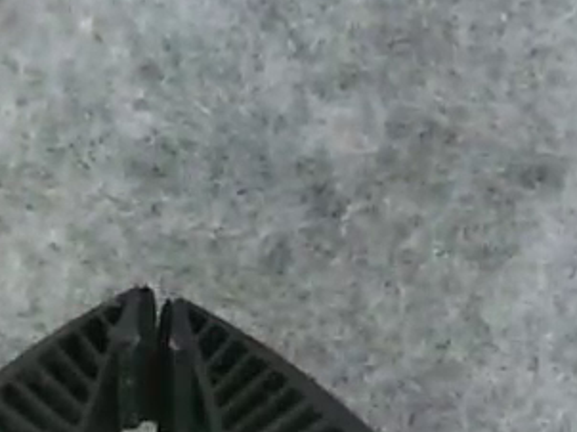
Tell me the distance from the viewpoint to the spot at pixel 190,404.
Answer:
118 millimetres
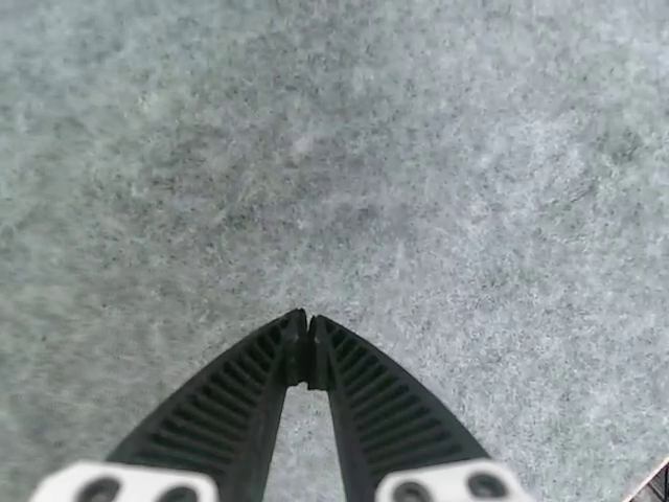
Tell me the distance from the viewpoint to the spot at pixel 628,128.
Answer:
166 millimetres
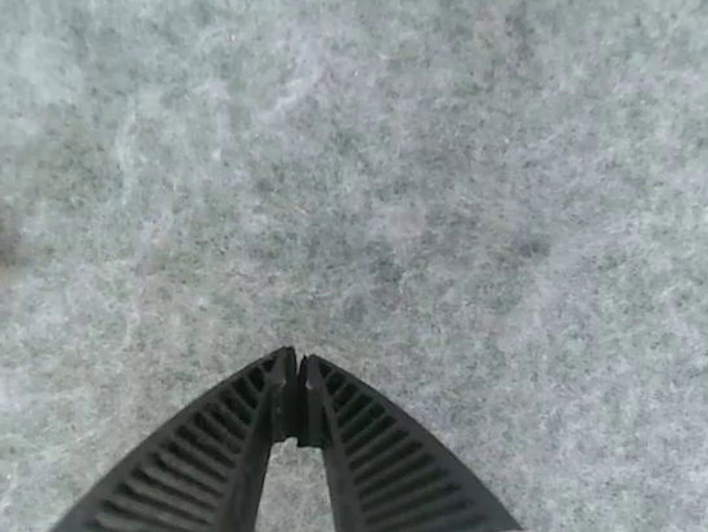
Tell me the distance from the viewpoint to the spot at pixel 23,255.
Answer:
133 millimetres
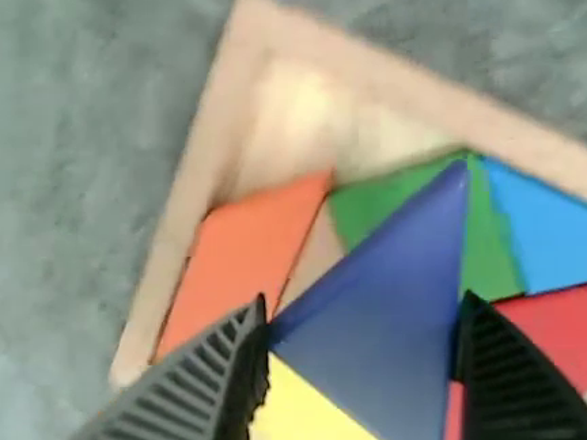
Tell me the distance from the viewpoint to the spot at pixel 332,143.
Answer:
127 millimetres
